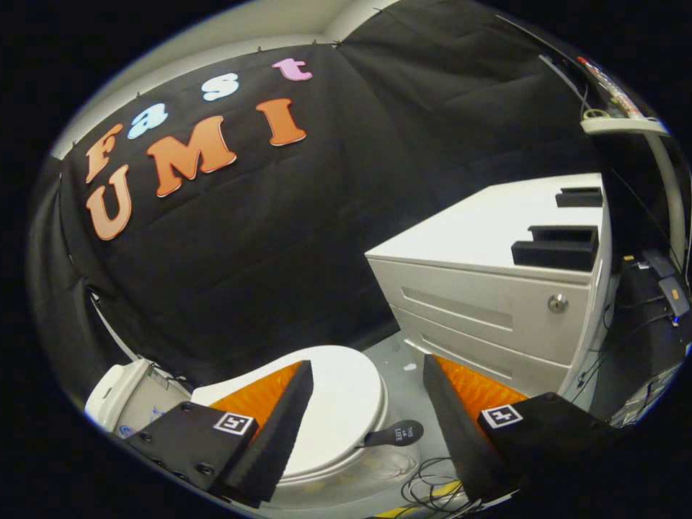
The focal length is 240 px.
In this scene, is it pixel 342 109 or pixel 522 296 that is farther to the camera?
pixel 342 109

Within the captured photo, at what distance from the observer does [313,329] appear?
1.181m

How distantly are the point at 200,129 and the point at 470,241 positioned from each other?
1.234 m

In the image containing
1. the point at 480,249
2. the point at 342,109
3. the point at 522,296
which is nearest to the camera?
the point at 522,296

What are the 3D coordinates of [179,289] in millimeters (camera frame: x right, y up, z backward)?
(-784, -148, -900)

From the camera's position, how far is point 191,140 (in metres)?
0.795

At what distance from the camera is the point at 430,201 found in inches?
48.84

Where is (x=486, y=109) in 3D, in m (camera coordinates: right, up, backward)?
(0.576, 0.753, -0.671)

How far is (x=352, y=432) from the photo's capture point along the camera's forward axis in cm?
25.3

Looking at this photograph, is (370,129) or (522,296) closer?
(522,296)

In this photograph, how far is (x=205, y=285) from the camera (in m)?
0.944

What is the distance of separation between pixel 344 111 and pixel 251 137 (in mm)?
518

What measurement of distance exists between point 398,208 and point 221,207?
87.4cm

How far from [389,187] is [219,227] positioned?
2.855 ft

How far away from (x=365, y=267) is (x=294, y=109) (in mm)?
1031

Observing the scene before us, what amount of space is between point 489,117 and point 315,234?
1.017m

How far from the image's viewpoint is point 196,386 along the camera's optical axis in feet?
3.304

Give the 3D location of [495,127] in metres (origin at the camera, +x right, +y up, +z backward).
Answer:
(0.610, 0.660, -0.694)

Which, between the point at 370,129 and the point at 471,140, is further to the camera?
the point at 370,129

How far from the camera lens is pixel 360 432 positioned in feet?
0.820

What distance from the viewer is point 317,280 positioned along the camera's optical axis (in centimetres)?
113.0

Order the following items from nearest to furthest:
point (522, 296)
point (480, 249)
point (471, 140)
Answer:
point (522, 296) → point (480, 249) → point (471, 140)

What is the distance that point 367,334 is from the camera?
4.254 ft
